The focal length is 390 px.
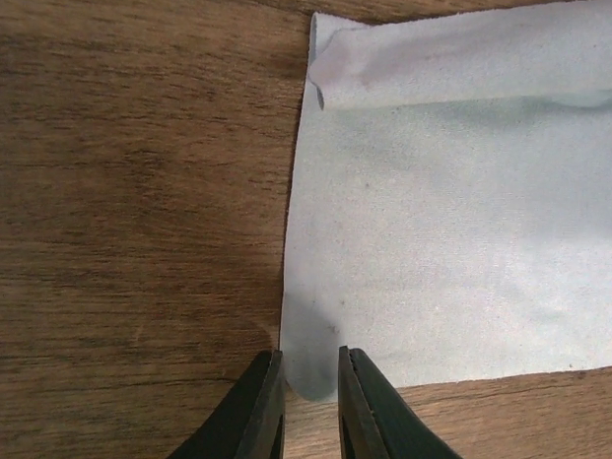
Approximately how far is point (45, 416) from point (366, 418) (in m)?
0.07

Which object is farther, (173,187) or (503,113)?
(503,113)

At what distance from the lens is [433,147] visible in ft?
0.32

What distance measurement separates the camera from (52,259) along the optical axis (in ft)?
0.26

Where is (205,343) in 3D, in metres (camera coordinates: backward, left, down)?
(-0.090, 0.024, 0.027)

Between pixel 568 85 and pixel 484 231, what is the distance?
43 millimetres

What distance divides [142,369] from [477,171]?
9.7cm

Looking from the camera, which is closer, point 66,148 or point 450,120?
point 66,148

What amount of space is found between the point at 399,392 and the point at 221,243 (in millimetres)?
68

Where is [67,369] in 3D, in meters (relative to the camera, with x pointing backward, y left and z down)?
(-0.082, 0.051, 0.030)

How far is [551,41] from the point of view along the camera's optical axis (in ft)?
0.30

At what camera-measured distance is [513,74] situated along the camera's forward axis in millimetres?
93

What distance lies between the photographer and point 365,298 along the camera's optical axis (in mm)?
101

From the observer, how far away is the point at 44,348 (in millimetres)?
80

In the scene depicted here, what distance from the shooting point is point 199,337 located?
90 mm

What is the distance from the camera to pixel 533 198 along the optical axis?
0.11 metres

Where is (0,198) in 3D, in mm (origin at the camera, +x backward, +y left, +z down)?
(-73, 58, -6)

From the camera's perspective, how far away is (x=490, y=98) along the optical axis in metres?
0.10

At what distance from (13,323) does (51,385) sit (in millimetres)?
16

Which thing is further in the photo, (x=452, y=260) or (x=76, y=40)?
(x=452, y=260)
